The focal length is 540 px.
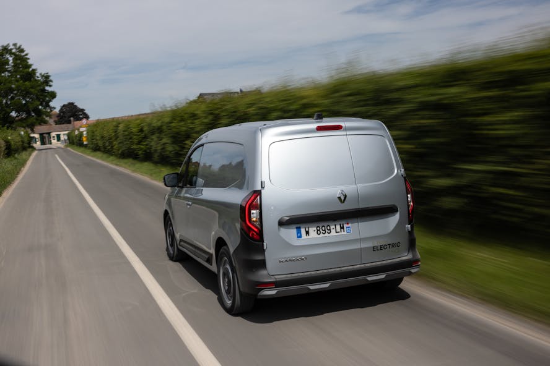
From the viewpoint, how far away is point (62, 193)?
727 inches

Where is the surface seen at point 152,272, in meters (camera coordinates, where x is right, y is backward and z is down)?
(-1.64, -7.15, 1.19)

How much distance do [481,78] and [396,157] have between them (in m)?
1.96

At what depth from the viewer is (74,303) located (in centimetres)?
587

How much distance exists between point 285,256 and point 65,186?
1826 centimetres

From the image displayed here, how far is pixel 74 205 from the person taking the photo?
1487cm

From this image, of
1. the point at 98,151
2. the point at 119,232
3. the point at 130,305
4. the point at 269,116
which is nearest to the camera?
the point at 130,305

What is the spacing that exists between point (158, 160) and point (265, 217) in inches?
866

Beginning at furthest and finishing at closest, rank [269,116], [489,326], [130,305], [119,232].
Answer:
[269,116]
[119,232]
[130,305]
[489,326]

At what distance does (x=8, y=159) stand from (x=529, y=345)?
142 ft

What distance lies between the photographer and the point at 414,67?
25.4 ft

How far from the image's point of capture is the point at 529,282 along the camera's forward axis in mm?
5191

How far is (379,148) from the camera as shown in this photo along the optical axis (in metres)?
5.20

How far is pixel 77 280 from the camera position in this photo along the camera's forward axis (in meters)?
6.91

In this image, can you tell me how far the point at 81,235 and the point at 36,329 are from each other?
5.37m

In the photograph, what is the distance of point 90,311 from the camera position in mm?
5547

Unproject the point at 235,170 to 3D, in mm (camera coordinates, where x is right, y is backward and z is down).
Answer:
(-395, -5309, -119)

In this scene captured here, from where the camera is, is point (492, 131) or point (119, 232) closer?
point (492, 131)

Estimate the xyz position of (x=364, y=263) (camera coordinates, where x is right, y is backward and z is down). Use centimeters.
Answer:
(83, -495, 75)

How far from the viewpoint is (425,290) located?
5684 mm

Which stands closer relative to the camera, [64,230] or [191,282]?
[191,282]

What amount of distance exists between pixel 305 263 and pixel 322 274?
188mm

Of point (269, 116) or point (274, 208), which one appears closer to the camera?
point (274, 208)
